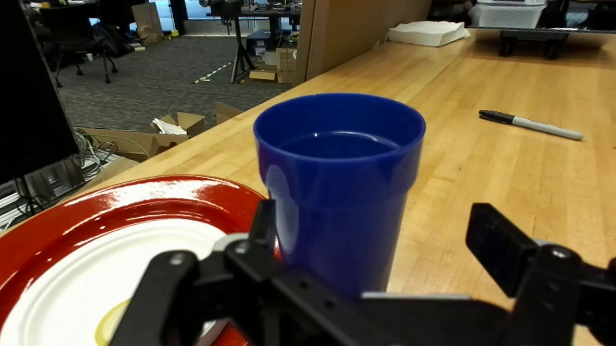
Prompt: From where this photo was taken, how far away is the cup? (in cm) Return JSON.
Response: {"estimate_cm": 16.5}

Prompt: Locate a pen and estimate the distance from the camera (cm). Return JSON.
Response: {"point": [529, 125], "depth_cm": 52.4}

Prompt: What's the range from the camera to pixel (75, 39)? (in cm) Return JSON.
Response: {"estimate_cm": 424.7}

